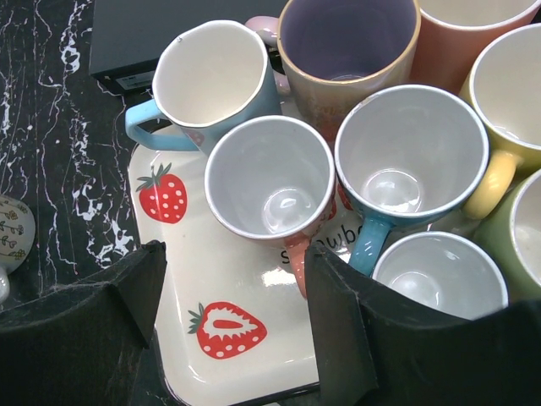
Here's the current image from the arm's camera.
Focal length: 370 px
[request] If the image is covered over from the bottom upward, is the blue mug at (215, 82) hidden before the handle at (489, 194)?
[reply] no
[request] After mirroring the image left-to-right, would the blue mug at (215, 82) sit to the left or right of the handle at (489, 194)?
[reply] right
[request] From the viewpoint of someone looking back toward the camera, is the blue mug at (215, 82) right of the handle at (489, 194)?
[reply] yes
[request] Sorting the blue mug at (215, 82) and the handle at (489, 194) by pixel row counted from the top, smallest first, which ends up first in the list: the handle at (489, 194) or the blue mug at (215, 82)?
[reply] the blue mug
